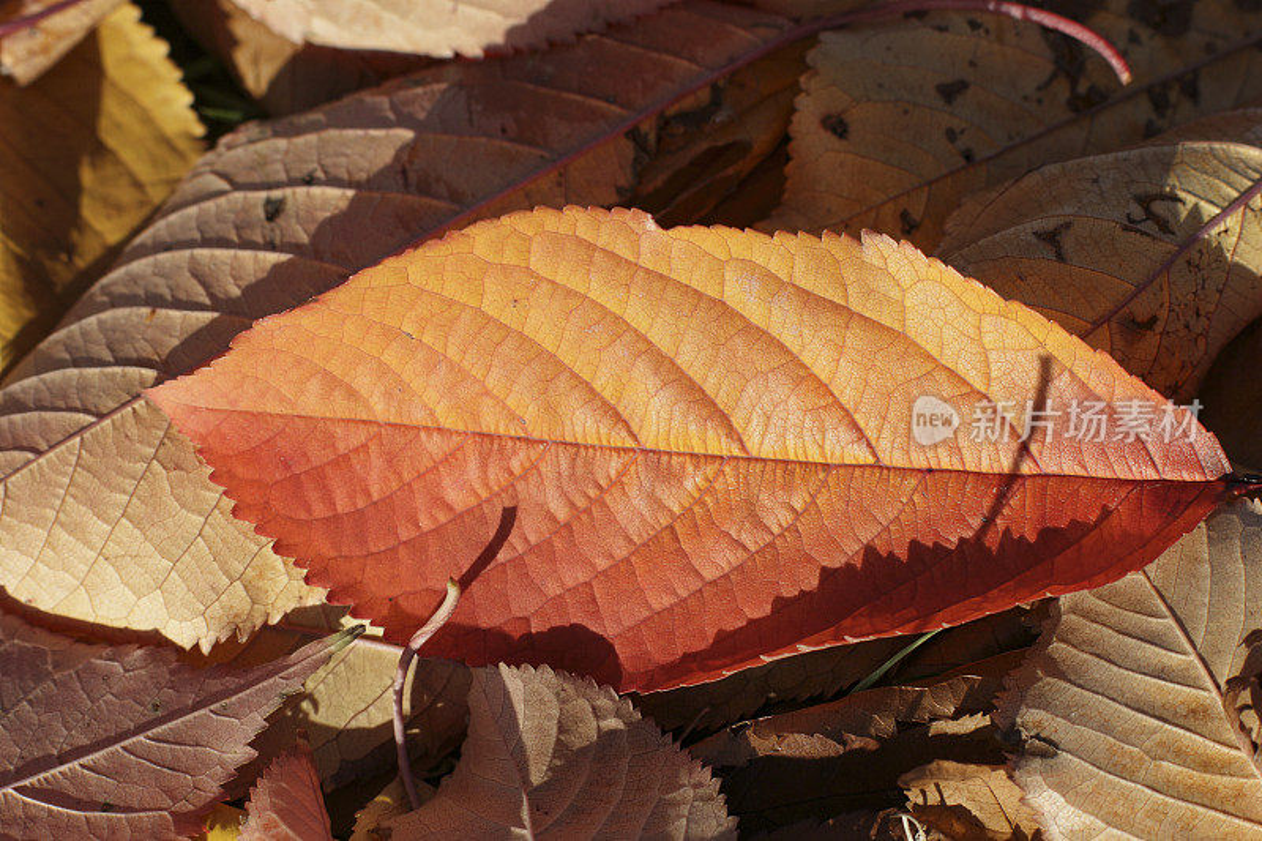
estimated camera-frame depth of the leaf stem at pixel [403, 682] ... 13.0 cm
